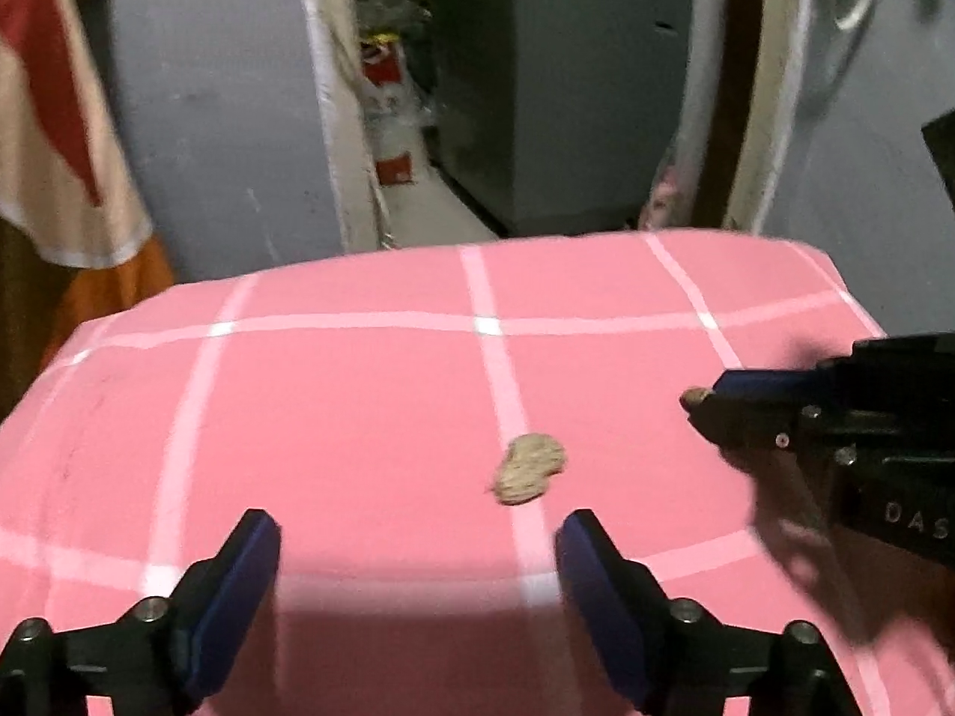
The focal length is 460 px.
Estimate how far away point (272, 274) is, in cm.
20.9
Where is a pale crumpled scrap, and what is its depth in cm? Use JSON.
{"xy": [527, 469], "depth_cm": 13.0}
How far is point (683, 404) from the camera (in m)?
0.147
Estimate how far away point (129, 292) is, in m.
0.326
